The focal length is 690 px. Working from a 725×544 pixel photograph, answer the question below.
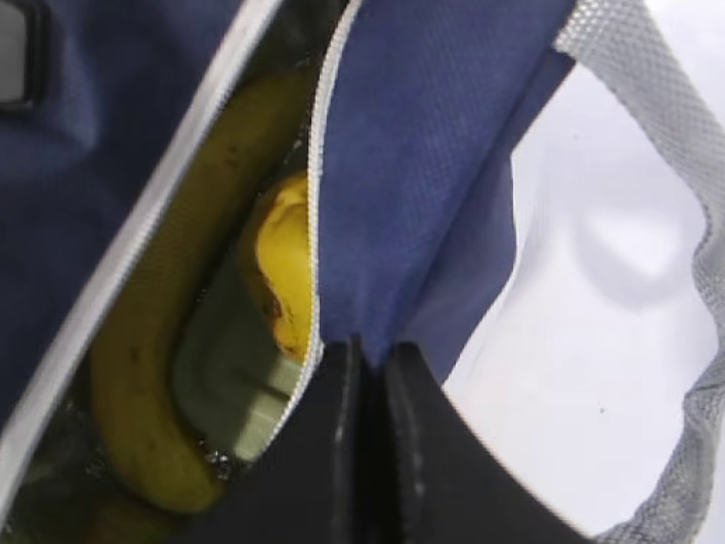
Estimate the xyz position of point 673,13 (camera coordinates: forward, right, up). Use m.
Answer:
(0.416, 0.191, 0.159)

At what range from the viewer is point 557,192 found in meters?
0.38

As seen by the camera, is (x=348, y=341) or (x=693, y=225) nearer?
(x=348, y=341)

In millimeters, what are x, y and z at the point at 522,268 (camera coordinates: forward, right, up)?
(365, 85, 2)

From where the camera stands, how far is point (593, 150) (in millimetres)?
381

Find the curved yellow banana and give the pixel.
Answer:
(156,352)

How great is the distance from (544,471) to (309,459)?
0.28 meters

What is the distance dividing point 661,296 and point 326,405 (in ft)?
0.98

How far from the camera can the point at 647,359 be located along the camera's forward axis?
340 mm

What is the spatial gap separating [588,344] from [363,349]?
0.26 metres

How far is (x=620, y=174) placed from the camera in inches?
14.74

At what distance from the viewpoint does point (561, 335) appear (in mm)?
351

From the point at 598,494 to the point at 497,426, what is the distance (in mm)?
54

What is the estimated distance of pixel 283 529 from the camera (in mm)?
68

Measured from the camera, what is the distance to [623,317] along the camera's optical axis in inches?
13.74

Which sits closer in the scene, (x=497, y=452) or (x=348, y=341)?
(x=348, y=341)

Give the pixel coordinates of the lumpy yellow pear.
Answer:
(282, 268)

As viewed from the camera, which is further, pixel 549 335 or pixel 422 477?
pixel 549 335

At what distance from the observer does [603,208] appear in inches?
14.57

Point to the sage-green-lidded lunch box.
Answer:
[233, 380]
